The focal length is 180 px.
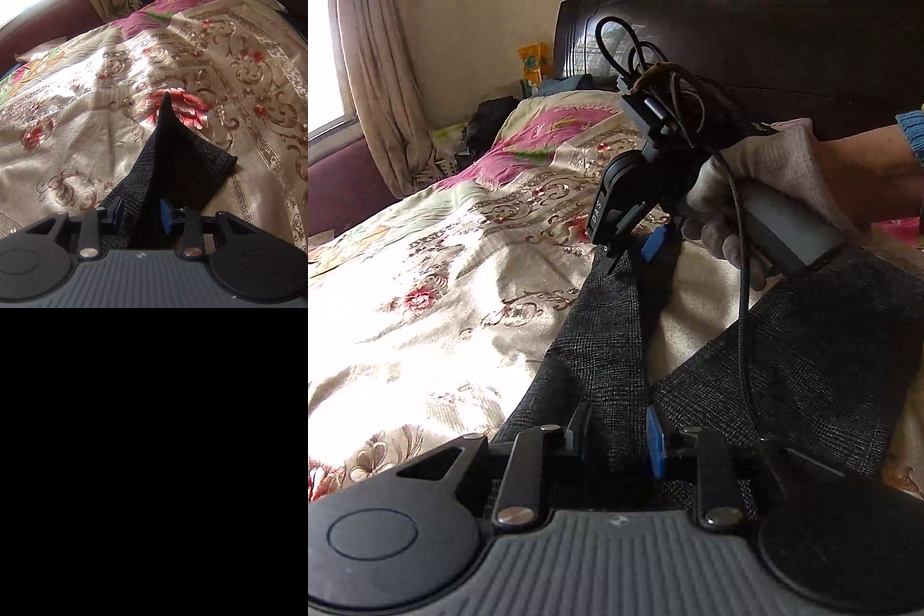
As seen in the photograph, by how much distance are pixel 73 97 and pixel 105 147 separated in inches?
5.58

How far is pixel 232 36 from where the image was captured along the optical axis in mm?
239

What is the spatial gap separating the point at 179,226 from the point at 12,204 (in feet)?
0.831

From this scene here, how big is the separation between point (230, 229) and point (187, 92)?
0.212 metres

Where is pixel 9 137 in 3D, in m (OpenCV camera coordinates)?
(-0.309, -0.039, 0.283)

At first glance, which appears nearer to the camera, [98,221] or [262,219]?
[98,221]

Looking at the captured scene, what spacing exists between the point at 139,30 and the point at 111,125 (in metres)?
0.284

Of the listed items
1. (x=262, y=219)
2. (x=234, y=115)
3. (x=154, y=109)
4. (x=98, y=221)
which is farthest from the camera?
(x=154, y=109)

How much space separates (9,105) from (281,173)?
618 mm

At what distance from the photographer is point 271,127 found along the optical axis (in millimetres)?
181

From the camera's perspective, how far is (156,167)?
6.17 inches

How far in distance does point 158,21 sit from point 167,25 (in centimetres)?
4.4

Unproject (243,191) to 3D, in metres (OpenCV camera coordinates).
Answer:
(0.086, 0.035, 0.151)

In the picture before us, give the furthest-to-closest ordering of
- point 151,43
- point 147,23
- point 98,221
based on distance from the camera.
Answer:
point 147,23
point 151,43
point 98,221

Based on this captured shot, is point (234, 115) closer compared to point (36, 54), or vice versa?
point (234, 115)

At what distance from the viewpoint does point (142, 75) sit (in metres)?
0.279

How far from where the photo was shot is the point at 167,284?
4.0 cm

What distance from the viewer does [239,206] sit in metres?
0.145

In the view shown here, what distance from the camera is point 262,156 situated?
16.3 centimetres

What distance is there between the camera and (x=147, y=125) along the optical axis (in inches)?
8.98

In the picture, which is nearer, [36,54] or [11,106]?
[11,106]

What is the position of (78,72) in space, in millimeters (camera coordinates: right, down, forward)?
(-163, -183, 336)

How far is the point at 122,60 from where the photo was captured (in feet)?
1.023
